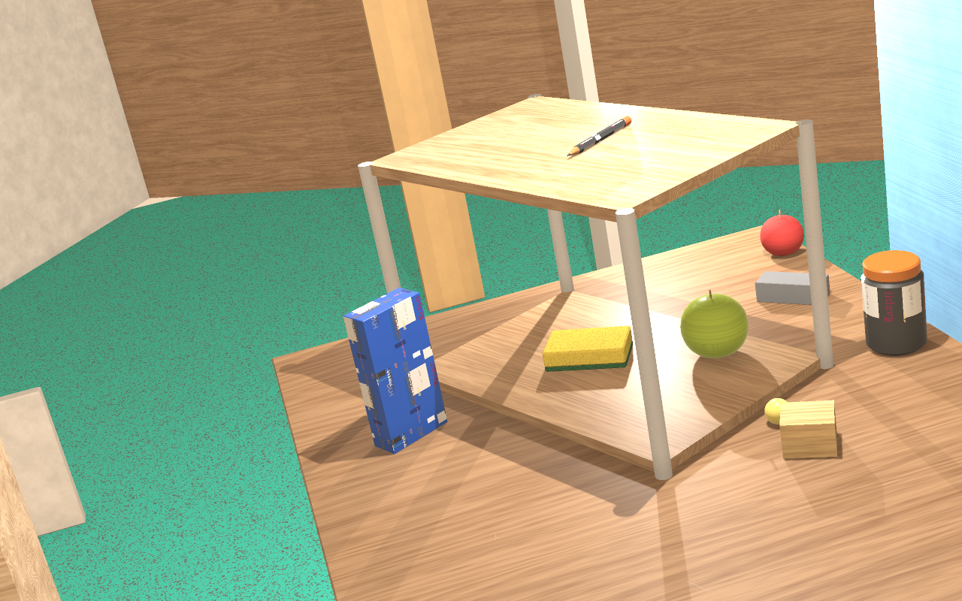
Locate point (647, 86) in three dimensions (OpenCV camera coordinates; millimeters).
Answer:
(633, -813, 4909)

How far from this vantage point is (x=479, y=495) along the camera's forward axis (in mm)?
1411

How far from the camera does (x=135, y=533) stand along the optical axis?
10.498 ft

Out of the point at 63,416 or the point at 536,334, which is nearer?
the point at 536,334

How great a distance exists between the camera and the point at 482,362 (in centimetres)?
168.8

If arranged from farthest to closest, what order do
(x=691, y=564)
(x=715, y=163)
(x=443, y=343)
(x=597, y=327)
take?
(x=443, y=343) > (x=597, y=327) > (x=715, y=163) > (x=691, y=564)

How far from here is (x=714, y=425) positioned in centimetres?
143.0

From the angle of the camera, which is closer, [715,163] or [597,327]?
[715,163]

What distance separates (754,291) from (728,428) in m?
0.380

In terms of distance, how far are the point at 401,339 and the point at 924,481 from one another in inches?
23.39

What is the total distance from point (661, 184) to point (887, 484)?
0.376 meters

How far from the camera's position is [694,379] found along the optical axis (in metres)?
1.539

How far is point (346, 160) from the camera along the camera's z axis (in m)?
5.551

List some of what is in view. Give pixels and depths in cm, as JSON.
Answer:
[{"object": "jar", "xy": [893, 303], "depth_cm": 149.6}, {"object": "sponge", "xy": [588, 348], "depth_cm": 160.6}]

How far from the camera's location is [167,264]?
5.098 m

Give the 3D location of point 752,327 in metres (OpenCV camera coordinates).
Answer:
(0.351, 0.034, 1.670)

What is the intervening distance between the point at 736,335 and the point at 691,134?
25.3 cm

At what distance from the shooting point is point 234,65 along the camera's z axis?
555.7cm
